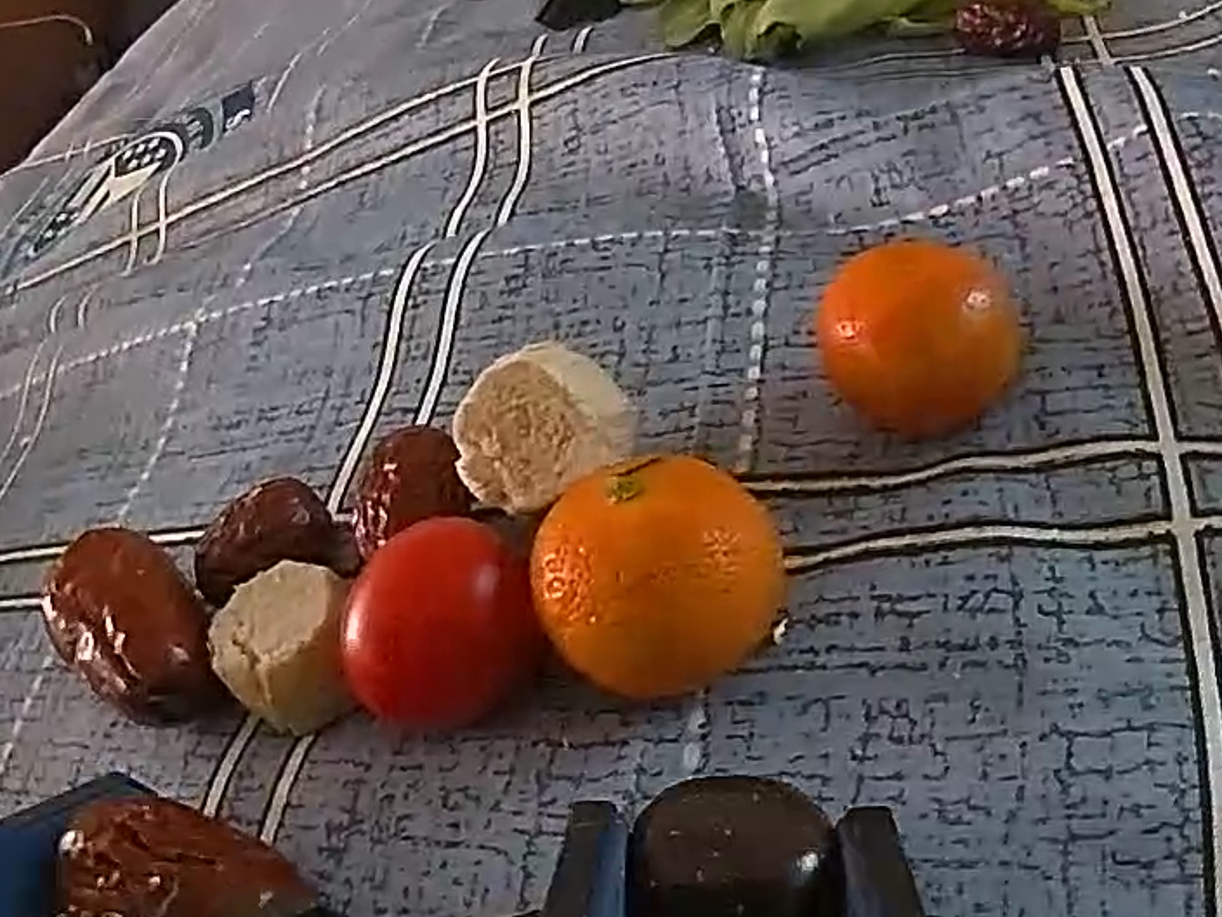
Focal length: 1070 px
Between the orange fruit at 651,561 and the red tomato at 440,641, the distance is 34 millimetres.
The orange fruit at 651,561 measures 34 millimetres across.
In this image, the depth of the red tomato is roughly 148 millimetres.
